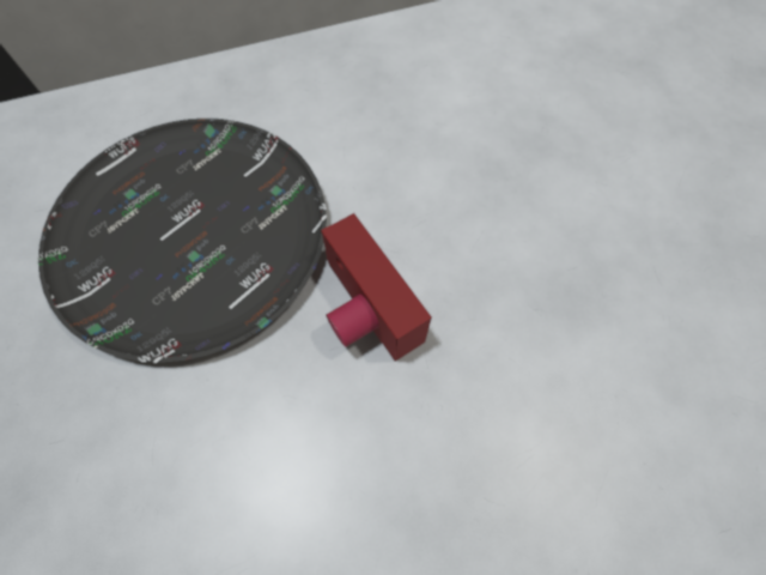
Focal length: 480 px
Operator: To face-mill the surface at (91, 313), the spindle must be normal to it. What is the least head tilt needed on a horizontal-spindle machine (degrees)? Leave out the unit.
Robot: 67
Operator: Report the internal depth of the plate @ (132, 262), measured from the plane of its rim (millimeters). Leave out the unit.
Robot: 10
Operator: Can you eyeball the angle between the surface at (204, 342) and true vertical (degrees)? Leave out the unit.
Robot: 63
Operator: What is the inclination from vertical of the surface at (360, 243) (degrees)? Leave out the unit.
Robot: 90
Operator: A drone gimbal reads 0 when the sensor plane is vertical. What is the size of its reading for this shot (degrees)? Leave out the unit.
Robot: 65
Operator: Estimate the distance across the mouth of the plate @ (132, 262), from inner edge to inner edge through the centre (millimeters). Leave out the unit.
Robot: 184
